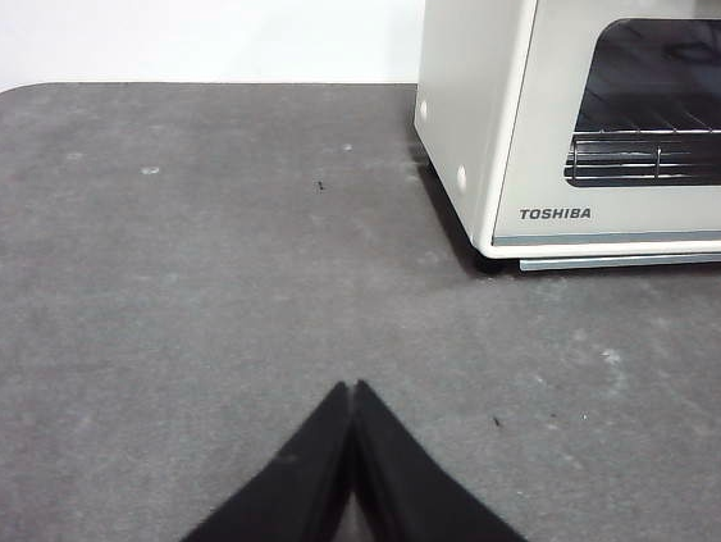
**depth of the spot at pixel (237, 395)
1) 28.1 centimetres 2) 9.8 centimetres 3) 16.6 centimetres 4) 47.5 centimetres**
1)

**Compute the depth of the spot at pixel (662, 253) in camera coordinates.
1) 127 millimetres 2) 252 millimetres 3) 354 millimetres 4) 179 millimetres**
3)

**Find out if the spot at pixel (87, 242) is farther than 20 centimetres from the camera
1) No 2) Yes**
2)

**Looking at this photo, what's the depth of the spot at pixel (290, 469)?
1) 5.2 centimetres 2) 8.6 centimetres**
2)

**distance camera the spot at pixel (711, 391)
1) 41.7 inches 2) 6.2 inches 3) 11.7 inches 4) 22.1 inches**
3)

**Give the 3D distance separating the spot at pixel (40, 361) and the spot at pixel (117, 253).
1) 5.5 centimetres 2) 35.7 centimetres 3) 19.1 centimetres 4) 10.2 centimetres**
4)

